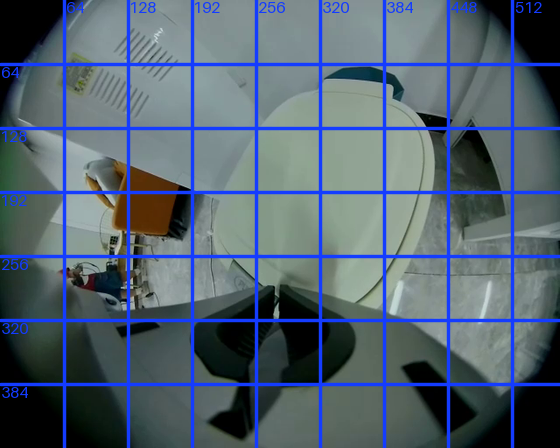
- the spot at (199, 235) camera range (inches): 33.5
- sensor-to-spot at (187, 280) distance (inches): 34.0
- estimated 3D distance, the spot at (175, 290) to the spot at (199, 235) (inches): 26.4
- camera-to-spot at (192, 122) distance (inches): 8.3
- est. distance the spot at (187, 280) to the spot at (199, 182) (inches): 36.9
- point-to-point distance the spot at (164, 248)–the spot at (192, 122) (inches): 57.7
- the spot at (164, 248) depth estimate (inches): 43.7
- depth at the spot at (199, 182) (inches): 12.9
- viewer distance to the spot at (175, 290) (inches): 36.9
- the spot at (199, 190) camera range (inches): 13.6
